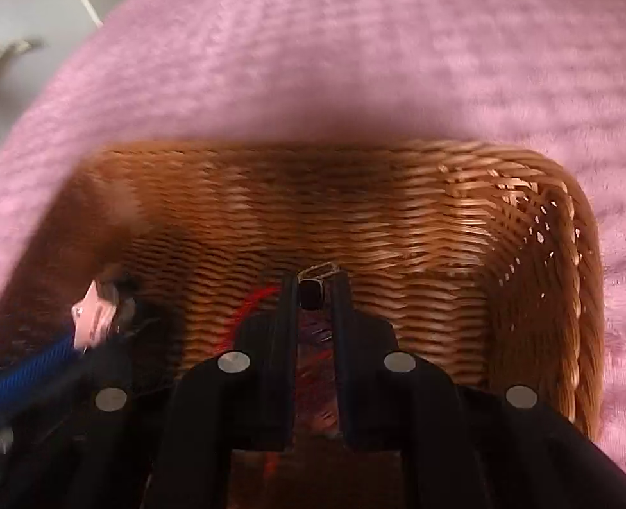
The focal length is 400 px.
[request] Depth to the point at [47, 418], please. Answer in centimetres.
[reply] 8.6
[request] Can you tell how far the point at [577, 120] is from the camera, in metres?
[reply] 0.209
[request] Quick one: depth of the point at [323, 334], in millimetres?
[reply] 168
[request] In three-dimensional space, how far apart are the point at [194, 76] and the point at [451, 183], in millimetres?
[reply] 315
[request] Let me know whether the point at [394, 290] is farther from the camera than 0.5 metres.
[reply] no
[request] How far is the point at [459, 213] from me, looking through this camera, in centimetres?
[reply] 16.5
